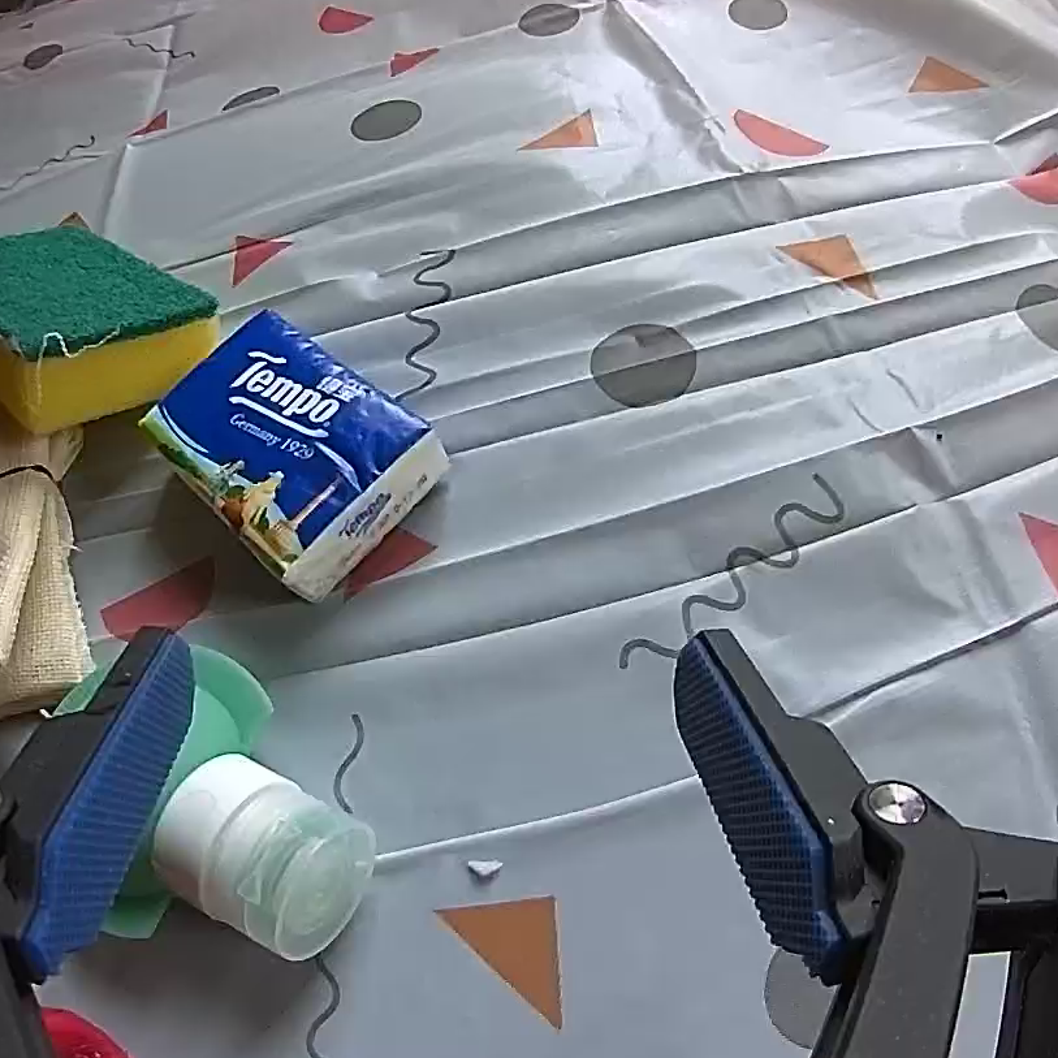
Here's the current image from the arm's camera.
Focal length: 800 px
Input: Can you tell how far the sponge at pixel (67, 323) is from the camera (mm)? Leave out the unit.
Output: 216
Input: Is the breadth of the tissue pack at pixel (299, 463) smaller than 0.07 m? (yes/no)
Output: yes
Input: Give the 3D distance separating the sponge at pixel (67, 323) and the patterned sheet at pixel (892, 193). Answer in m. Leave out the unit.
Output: 0.273
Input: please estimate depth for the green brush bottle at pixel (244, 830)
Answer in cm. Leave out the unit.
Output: 13.9
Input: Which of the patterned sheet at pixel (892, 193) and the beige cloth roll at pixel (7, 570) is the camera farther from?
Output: patterned sheet
